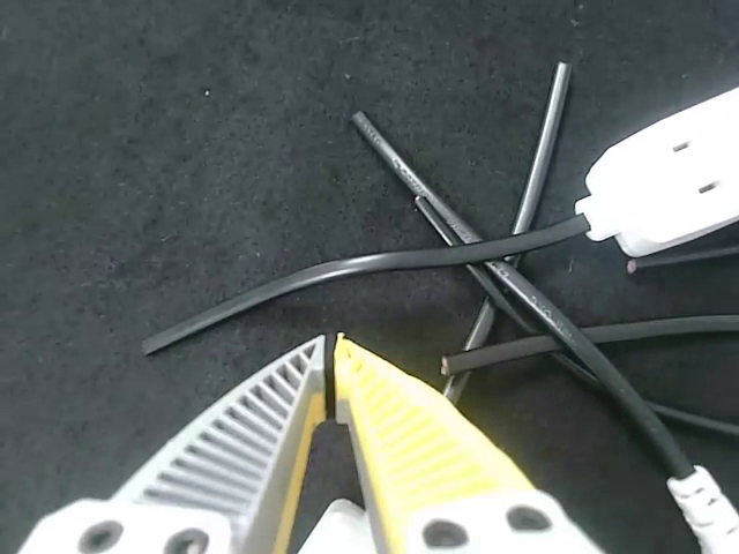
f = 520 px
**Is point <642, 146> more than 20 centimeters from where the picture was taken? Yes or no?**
no

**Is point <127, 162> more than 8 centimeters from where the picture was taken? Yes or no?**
yes

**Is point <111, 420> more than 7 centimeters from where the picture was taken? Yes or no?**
yes

